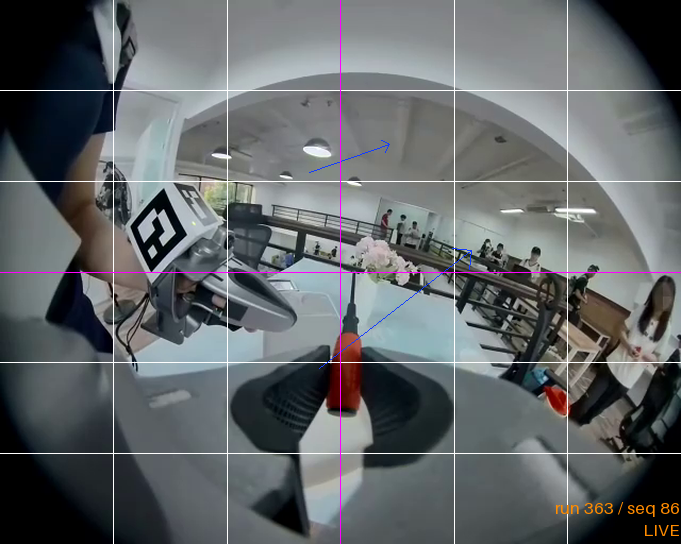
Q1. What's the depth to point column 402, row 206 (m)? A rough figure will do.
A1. 5.2 m from the camera.

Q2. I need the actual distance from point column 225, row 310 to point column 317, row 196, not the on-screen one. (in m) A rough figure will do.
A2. ~6.1 m

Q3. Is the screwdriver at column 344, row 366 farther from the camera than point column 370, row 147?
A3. No

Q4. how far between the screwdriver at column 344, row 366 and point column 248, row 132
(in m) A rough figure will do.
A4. I'd say 5.4 m.

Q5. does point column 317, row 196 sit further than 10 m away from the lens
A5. No

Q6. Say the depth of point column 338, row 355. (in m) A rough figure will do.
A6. Roughly 0.1 m.

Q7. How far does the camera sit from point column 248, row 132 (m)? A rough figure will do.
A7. It's roughly 3.1 m from the lens.

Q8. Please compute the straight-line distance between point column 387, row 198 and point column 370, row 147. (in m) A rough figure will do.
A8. Straight line: 1.8 m.

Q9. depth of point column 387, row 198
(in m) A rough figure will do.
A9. The depth is 5.1 m.

